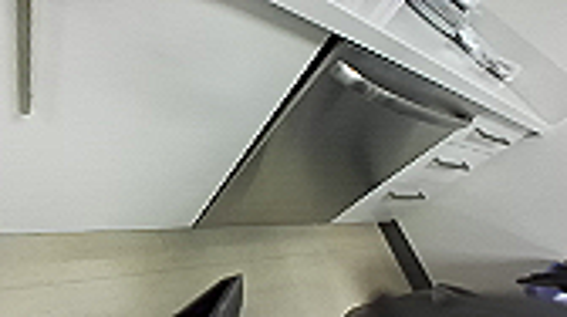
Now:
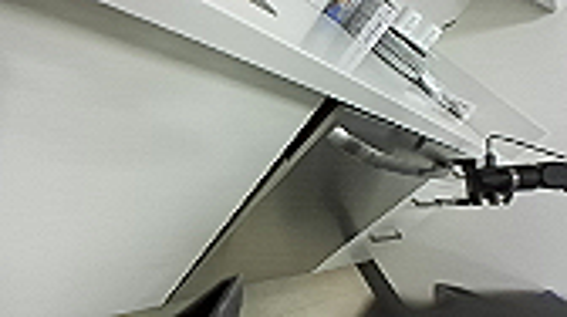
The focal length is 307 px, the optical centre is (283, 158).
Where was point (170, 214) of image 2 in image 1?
[194, 138]
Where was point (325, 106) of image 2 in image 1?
[330, 42]
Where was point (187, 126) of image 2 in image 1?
[204, 53]
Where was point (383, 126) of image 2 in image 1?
[390, 68]
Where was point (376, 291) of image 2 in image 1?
[396, 252]
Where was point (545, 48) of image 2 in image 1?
out of view
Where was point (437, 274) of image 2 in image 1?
[458, 239]
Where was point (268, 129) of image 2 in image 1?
[276, 63]
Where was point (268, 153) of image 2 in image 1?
[278, 87]
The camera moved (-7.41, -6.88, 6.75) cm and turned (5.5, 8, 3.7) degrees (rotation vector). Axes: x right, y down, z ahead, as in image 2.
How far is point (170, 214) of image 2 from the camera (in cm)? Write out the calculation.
In image 1: (194, 138)
Lens distortion: small
With the camera's turn undone = (194, 138) rotated by (-5.5, -8, -3.7) degrees = (145, 175)
Shift in y = 175 - 214 = -39 px
Pixels from centre = 175 - 158 = 17 px
Depth = (focal length * move down - pixels from centre * move ahead) / shift = (307 * (-6.88) - 17 * 6.75) / (-39) = (-2112.16 - 114.75) / (-39) = -2226.91 / (-39) = 57.1 cm
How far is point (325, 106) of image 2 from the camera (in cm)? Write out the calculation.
In image 1: (330, 42)
Lens distortion: small
With the camera's turn undone = (330, 42) rotated by (-5.5, -8, -3.7) degrees = (280, 74)
Shift in x = 280 - 325 = -45 px
Pixels from centre = 280 - 283 = -3 px
Depth = (focal length * move right - pixels from centre * move ahead) / shift = (307 * (-7.41) - (-3) * 6.75) / (-45) = (-2274.87 - (-20.25)) / (-45) = -2254.62 / (-45) = 50.1 cm
